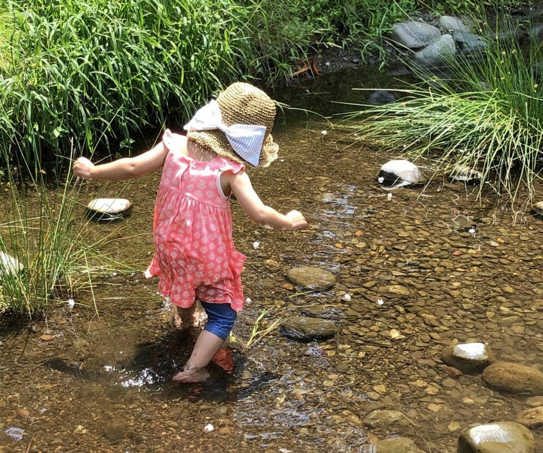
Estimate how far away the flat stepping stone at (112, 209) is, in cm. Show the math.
Edge pixels: (86, 207), (131, 207)
True size ≈ 26.9 cm
Size in the image = 131 - 86 = 45 px
Focal length ≈ 660 px
Depth = focal length * true size / size in the image = 660 * 26.9 / 45 = 394.5 cm
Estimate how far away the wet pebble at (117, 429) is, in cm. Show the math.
Edge pixels: (103, 430), (127, 430)
True size ≈ 8.5 cm
Size in the image = 127 - 103 = 24 px
Depth = focal length * true size / size in the image = 660 * 8.5 / 24 = 233.8 cm
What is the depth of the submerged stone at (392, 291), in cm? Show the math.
Edge pixels: (378, 289), (409, 291)
True size ≈ 16.1 cm
Size in the image = sqrt((409 - 378)^2 + (291 - 289)^2) = 31 px
Depth = focal length * true size / size in the image = 660 * 16.1 / 31 = 342.8 cm
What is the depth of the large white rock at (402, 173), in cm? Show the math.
Edge pixels: (377, 179), (418, 169)
True size ≈ 30.0 cm
Size in the image = sqrt((418 - 377)^2 + (179 - 169)^2) = 42 px
Depth = focal length * true size / size in the image = 660 * 30.0 / 42 = 471.4 cm
